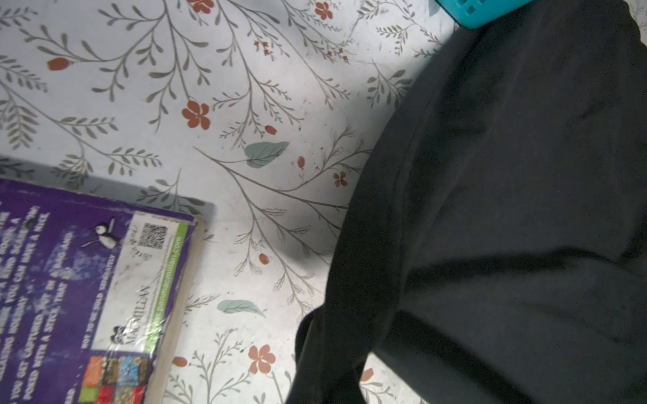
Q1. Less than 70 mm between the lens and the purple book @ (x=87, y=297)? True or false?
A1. false

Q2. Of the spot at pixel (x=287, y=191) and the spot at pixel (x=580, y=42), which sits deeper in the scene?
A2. spot at pixel (x=580, y=42)

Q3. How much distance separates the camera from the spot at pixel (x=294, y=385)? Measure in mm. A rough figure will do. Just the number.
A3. 62

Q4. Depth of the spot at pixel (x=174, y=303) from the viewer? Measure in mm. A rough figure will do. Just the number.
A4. 125

